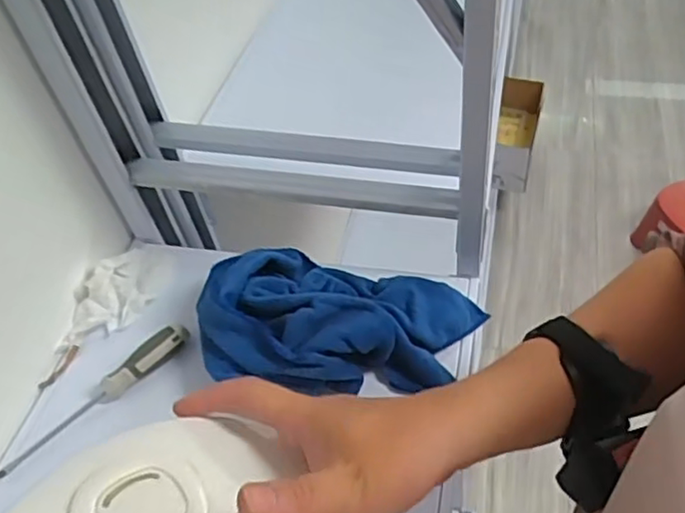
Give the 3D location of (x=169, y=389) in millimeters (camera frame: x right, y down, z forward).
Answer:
(-163, 127, 673)

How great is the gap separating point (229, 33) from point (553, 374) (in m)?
0.821

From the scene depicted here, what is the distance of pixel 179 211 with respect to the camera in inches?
33.14

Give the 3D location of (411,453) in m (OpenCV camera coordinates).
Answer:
(0.037, 0.100, 0.336)

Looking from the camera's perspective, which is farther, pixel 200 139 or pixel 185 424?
pixel 200 139

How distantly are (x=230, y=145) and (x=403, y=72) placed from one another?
46.7 cm

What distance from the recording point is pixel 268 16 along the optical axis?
0.966 m

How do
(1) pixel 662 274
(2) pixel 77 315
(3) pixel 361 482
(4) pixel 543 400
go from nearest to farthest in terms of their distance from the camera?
(3) pixel 361 482
(4) pixel 543 400
(1) pixel 662 274
(2) pixel 77 315

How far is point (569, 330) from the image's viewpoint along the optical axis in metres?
0.392

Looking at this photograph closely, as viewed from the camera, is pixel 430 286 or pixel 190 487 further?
pixel 430 286

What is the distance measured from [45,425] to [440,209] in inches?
16.74

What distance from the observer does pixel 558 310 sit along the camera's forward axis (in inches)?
70.62

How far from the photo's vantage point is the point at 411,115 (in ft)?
3.955

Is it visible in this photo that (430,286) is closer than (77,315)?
Yes

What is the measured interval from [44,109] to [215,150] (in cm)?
17.3

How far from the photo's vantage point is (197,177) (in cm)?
71.6

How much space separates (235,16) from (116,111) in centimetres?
34.6

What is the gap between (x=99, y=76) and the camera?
0.651 metres

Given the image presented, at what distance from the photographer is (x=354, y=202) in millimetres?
669

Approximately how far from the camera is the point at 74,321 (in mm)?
715

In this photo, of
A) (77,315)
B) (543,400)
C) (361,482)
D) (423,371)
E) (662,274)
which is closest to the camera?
(361,482)

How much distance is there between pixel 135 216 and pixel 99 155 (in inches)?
3.56

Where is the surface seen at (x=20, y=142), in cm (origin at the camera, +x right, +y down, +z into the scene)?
(-29.3, -11.0, 63.9)
